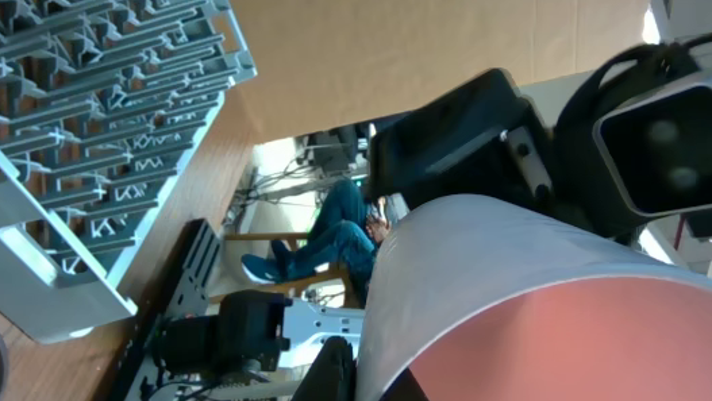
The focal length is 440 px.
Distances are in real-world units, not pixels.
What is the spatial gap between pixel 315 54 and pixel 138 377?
2.026 feet

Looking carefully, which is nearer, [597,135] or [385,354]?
[385,354]

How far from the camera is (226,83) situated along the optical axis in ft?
2.087

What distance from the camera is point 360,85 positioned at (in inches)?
34.15

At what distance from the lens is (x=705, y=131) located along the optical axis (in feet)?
0.481

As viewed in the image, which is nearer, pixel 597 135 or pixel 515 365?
pixel 515 365

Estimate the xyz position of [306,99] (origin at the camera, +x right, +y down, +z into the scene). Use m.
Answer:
(-0.101, -0.205, 0.892)

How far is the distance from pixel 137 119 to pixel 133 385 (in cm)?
28.2

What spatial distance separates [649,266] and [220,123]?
79.7cm

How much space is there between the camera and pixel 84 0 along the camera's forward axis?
0.462 m

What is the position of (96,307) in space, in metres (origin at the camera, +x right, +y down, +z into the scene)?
(-0.208, 0.085, 0.347)

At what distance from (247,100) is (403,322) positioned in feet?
2.902

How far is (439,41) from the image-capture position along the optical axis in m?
0.807

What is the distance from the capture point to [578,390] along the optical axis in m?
0.114

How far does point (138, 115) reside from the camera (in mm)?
482

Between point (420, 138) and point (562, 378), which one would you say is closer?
point (562, 378)

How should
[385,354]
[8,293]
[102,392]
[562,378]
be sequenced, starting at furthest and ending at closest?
[102,392] → [8,293] → [562,378] → [385,354]

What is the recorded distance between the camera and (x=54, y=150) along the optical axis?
0.404 meters

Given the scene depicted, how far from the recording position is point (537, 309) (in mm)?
126

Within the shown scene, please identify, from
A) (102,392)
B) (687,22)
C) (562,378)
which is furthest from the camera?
(687,22)

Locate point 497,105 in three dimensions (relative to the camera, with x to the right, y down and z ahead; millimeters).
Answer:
(54, -36, 166)

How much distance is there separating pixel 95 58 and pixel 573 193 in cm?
50.5

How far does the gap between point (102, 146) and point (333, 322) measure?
308 mm
